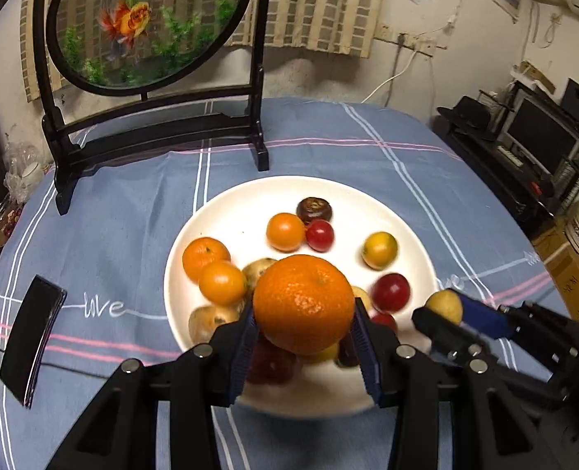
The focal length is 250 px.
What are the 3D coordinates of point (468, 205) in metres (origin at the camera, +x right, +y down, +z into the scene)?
(0.291, -0.049, 0.338)

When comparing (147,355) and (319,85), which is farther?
(319,85)

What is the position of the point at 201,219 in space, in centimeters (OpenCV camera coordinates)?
(-9.0, -1.6, 24.6)

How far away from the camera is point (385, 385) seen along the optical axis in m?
0.062

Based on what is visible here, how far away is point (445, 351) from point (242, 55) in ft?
3.375

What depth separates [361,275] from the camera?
24.8 cm

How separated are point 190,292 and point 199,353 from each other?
0.147 metres

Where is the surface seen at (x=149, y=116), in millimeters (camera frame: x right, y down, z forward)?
(-312, -261, 451)

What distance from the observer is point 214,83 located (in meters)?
0.831

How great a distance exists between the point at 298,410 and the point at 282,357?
4.0cm

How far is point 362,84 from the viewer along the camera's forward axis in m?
0.929

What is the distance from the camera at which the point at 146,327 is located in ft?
0.632

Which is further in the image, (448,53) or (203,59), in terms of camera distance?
(448,53)

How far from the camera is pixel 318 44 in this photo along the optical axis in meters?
0.660

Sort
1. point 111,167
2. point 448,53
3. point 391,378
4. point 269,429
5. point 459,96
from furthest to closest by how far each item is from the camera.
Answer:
point 459,96 > point 448,53 > point 111,167 > point 269,429 > point 391,378

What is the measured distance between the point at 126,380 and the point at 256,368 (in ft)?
0.350

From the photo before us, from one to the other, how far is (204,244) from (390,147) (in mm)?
367

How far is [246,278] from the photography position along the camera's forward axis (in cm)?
20.2

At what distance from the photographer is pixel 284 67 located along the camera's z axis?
84.4 centimetres

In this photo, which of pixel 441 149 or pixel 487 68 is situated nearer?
pixel 441 149

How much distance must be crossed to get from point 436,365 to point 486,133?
4.231ft

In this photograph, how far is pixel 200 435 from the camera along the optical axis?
0.041 metres

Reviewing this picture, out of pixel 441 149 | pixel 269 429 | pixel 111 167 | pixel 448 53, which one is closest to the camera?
pixel 269 429
